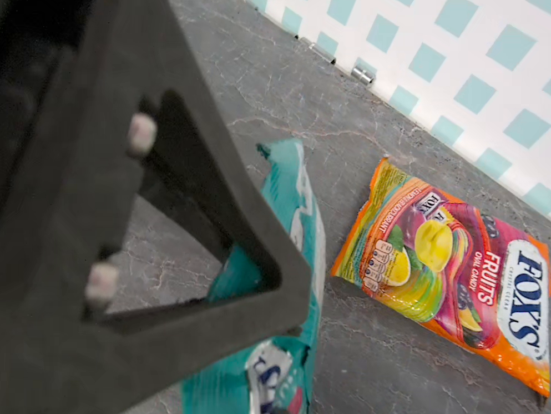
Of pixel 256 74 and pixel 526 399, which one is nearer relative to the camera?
pixel 526 399

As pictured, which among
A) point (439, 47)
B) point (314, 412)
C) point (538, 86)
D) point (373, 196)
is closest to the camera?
point (314, 412)

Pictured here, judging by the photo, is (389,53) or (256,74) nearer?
(256,74)

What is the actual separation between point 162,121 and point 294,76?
0.380m

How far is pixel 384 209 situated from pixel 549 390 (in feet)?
0.553

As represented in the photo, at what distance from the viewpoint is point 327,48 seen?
506 mm

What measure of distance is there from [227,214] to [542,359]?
28.3 cm

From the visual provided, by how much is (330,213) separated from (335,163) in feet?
0.188

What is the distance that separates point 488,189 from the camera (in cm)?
39.6

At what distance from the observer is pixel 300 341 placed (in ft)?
0.346

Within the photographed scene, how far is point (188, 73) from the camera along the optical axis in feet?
0.213

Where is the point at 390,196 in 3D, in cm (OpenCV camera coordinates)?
(9.5, -0.7, 32.4)

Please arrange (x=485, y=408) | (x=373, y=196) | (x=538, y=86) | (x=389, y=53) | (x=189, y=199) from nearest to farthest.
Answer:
(x=189, y=199)
(x=485, y=408)
(x=373, y=196)
(x=538, y=86)
(x=389, y=53)

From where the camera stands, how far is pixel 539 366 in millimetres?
261

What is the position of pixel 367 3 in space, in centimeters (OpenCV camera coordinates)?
(10.2, -21.5, 45.1)

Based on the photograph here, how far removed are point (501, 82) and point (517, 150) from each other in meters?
0.071

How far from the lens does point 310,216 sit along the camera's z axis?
0.414 feet

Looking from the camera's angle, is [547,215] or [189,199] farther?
[547,215]

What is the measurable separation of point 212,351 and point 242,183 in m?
0.033

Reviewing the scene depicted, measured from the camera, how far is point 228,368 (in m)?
0.081

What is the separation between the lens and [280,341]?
0.098 m

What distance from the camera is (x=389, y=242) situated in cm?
29.4

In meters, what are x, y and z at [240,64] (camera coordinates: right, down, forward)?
(-0.041, -0.144, 0.417)
